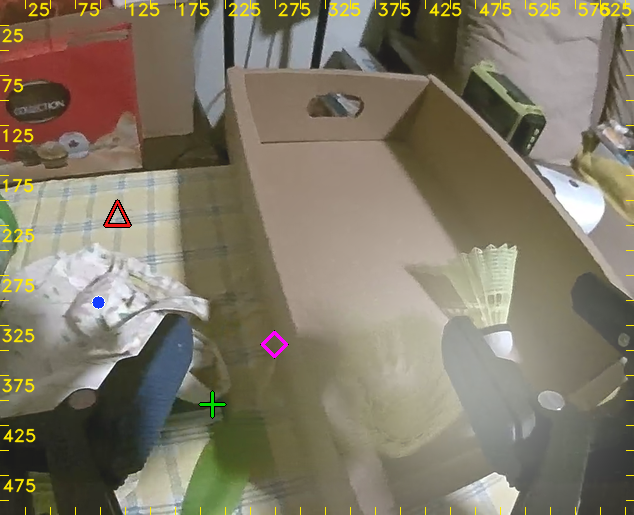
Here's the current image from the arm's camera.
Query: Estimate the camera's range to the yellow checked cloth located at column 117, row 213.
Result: Roughly 12.3 inches
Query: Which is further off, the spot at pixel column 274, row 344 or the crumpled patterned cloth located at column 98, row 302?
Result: The spot at pixel column 274, row 344
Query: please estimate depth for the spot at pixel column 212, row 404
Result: Roughly 8.9 inches
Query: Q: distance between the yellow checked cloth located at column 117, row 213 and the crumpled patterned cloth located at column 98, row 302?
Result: Roughly 5.6 inches
